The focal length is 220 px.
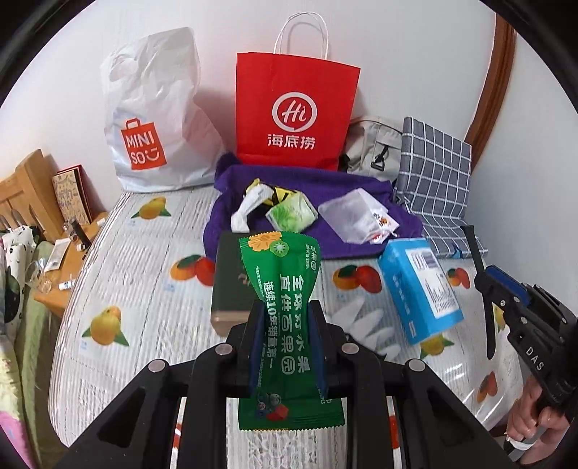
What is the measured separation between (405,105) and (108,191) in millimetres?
948

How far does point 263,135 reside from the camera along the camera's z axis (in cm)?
40.3

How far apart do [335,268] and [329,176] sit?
0.224m

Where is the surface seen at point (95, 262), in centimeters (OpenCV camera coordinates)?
(-33.6, 2.1, 28.4)

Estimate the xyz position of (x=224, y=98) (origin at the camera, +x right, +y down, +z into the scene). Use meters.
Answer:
(-0.141, -0.352, 0.412)

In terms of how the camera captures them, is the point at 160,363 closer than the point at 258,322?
Yes

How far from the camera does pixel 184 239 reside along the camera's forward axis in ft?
1.123

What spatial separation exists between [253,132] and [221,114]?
12.9 centimetres

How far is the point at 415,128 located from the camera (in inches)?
13.98

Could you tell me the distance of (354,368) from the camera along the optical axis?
0.068 metres

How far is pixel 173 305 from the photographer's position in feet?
0.887

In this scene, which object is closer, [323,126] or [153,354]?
[153,354]

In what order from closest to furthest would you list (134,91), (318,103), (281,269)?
(281,269)
(134,91)
(318,103)

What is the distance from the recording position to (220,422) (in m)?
0.049

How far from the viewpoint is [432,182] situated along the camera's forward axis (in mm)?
416

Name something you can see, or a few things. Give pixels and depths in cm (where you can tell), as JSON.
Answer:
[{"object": "purple cloth", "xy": [343, 188]}, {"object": "white plastic bag", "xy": [159, 119], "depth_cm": 26.6}, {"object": "fruit-print bed cover", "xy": [137, 289], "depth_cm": 27.4}, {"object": "red paper bag", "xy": [296, 108], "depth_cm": 35.8}, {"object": "blue box", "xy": [419, 285], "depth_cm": 26.8}, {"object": "green snack packet", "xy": [285, 289], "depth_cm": 12.3}]

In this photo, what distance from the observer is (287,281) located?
0.410ft

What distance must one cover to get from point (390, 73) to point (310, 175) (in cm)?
36.2
